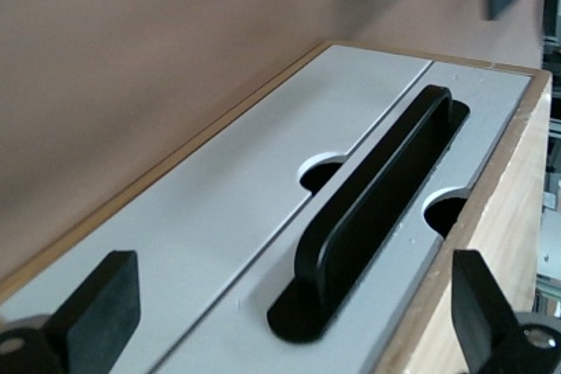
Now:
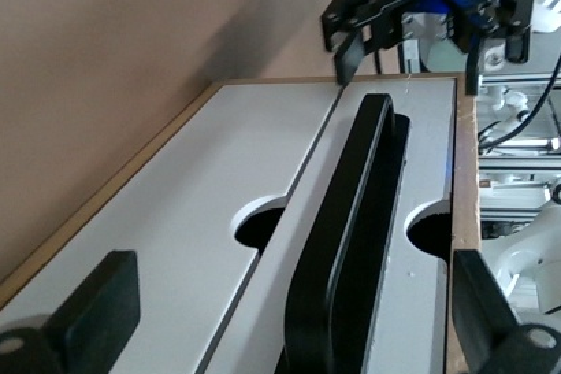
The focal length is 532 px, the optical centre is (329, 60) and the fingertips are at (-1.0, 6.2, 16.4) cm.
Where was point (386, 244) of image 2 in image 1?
[402, 213]
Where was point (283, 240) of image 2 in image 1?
[331, 190]
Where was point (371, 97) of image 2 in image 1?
[430, 88]
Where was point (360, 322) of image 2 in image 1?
[358, 265]
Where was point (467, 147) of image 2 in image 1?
[507, 146]
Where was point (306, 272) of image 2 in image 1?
[322, 220]
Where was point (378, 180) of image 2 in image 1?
[418, 159]
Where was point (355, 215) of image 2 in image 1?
[373, 187]
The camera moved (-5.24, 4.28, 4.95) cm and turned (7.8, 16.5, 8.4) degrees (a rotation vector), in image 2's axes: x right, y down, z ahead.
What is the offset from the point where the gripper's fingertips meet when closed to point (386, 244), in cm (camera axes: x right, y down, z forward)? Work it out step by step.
In image 1: (402, 213)
Lens distortion: small
With the camera's turn undone = (402, 213) rotated by (-7.8, -16.5, -8.4) degrees = (276, 293)
Shift in x = 276 - 386 = -110 px
Pixels from centre = 276 - 329 = -53 px
Depth = (focal length * move right - pixels from centre * move ahead) / shift = (532 * (-5.24) - (-53) * 4.95) / (-110) = (-2787.68 - (-262.35)) / (-110) = -2525.33 / (-110) = 23.0 cm
Right of the camera = (x - centre x) * depth / focal length = (386 - 329) * 23.0 / 532 = 2.5 cm
Down from the camera = (y - centre y) * depth / focal length = (244 - 60) * 23.0 / 532 = 8.0 cm
Offset = (right, down, depth) - fingertips = (2.5, 8.0, 23.0) - (-1.0, 6.2, 16.4) = (3.5, 1.8, 6.6) cm
Is that point where the fingertips would close? no
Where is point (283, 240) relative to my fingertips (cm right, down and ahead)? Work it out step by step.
In image 1: (331, 190)
Lens distortion: small
With the camera's turn undone = (331, 190) rotated by (-7.8, -16.5, -8.4) degrees = (197, 287)
Shift in x = 197 - 283 = -86 px
Pixels from centre = 197 - 329 = -132 px
Depth = (focal length * move right - pixels from centre * move ahead) / shift = (532 * (-5.24) - (-132) * 4.95) / (-86) = (-2787.68 - (-653.4)) / (-86) = -2134.28 / (-86) = 24.8 cm
Right of the camera = (x - centre x) * depth / focal length = (283 - 329) * 24.8 / 532 = -2.1 cm
Down from the camera = (y - centre y) * depth / focal length = (240 - 60) * 24.8 / 532 = 8.4 cm
Offset = (right, down, depth) - fingertips = (-2.1, 8.4, 24.8) - (-1.0, 6.2, 16.4) = (-1.1, 2.2, 8.4) cm
Is that point where the fingertips would close? no
